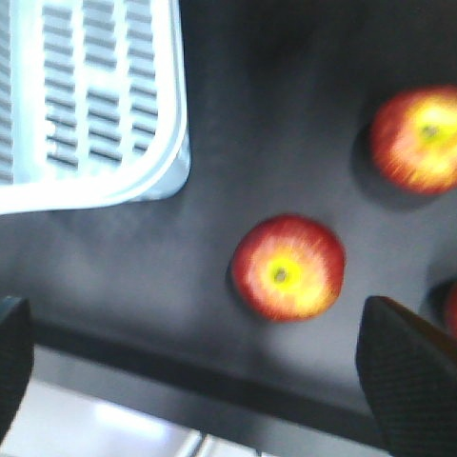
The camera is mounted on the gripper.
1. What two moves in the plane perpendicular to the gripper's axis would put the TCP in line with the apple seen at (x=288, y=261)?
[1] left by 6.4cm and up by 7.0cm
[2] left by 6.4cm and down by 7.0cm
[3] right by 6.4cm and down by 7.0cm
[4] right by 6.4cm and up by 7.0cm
3
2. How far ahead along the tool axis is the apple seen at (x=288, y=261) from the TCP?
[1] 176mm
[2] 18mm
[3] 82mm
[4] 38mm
1
